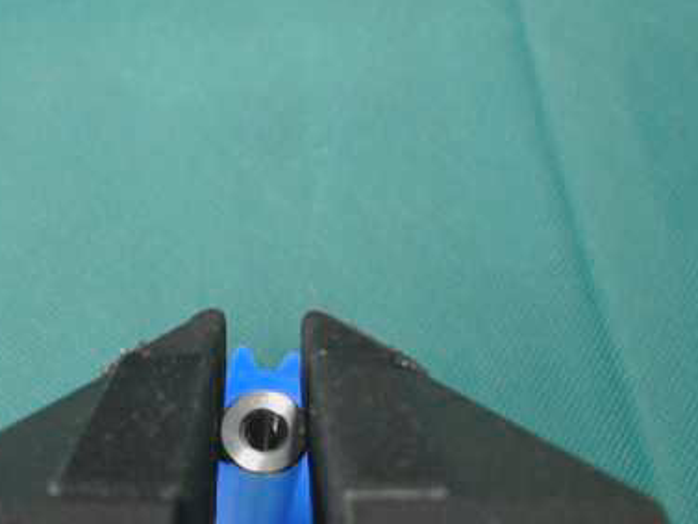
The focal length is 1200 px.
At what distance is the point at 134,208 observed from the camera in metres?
0.273

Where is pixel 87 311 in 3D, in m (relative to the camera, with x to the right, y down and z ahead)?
(-0.057, 0.011, 0.260)

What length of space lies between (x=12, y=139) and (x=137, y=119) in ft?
0.098

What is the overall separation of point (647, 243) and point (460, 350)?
52 mm

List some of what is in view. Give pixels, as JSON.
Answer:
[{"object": "shaft", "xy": [261, 484]}]

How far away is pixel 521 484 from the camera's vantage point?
3.91 inches

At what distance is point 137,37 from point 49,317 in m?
0.078

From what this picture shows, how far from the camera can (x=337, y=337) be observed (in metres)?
0.139

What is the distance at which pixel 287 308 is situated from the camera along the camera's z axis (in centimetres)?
26.4

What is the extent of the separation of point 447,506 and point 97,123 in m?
0.207

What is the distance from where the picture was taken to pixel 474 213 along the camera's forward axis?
27.9cm

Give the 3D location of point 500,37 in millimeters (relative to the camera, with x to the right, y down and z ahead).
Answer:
(37, -55, 303)

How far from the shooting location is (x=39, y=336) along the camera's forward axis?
25.6cm

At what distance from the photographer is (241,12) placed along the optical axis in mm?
302

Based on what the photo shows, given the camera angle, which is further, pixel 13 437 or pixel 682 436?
pixel 682 436

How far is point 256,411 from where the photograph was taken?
13.9cm

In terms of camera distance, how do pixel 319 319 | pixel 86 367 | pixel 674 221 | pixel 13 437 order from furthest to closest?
pixel 674 221, pixel 86 367, pixel 319 319, pixel 13 437

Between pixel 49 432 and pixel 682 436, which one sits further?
pixel 682 436
